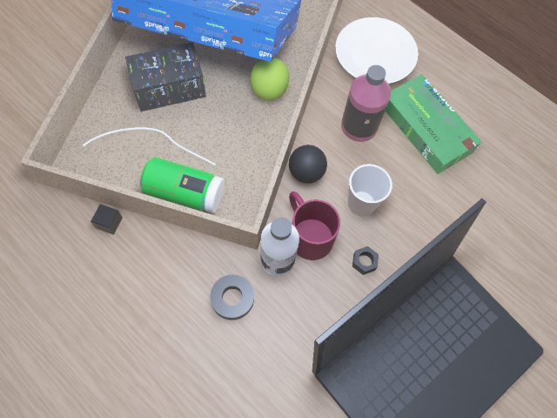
range the point at x=298, y=163 to the cube at pixel x=106, y=219 (centimetres) ... 32.8
range the point at x=521, y=289 to the point at x=325, y=360 (centimetres) ... 36.3
range the mug at pixel x=314, y=226 to the cup at pixel x=368, y=189 (centimetres) ... 11.6
range the point at x=137, y=154 to the point at x=308, y=179 (centimetres) ... 30.9
range the point at x=240, y=1 to the point at x=382, y=390 (centimetres) ... 68.0
the cup at pixel x=368, y=189 camera distance (centimetres) ... 93.0
